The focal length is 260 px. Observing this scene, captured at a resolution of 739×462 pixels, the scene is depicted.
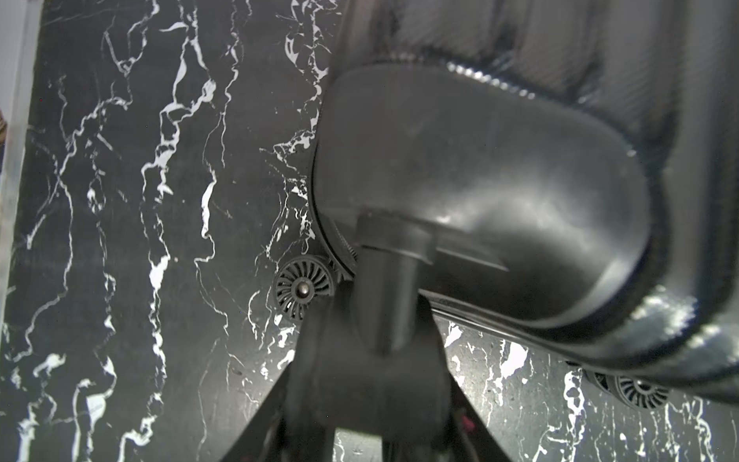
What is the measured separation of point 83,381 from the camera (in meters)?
0.212

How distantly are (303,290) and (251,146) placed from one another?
13.7 cm

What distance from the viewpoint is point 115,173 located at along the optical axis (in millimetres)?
227

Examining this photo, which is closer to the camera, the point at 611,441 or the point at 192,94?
the point at 192,94

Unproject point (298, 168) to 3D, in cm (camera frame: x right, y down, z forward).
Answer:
(-6.9, -5.7, 25.6)

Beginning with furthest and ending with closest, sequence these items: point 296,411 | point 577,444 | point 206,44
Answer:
point 577,444 > point 206,44 > point 296,411

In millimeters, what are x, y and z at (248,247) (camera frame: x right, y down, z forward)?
(-112, 14, 244)

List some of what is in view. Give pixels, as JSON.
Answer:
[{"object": "blurred black wheel stem", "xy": [383, 306]}]

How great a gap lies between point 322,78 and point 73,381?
32.7cm

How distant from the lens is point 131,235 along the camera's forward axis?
8.93 inches

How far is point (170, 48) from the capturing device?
241mm

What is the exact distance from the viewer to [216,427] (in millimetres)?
228

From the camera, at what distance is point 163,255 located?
0.756 ft

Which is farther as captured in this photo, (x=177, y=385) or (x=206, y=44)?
(x=206, y=44)

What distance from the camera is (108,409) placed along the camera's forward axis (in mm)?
215

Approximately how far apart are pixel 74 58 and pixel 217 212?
0.582 feet

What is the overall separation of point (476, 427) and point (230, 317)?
0.748 feet

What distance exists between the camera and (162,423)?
0.725ft
